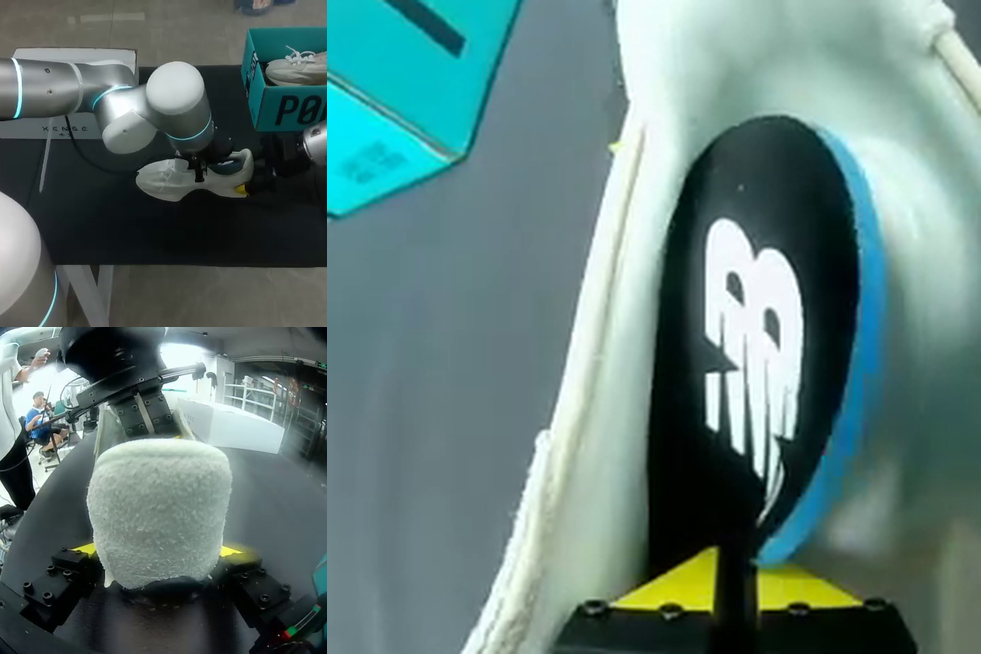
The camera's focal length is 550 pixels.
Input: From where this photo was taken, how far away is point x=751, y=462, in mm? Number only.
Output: 103
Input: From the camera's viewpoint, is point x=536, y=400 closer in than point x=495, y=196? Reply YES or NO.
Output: YES
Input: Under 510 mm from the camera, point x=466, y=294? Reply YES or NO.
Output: YES
